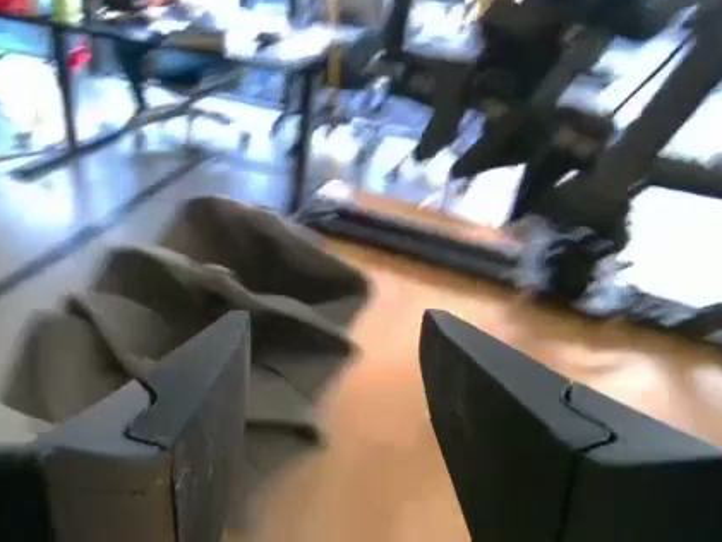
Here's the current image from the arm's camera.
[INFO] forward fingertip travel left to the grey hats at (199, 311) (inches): 9.5
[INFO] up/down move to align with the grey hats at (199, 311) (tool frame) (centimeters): down by 12.0
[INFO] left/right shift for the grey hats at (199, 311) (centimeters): left by 7.2
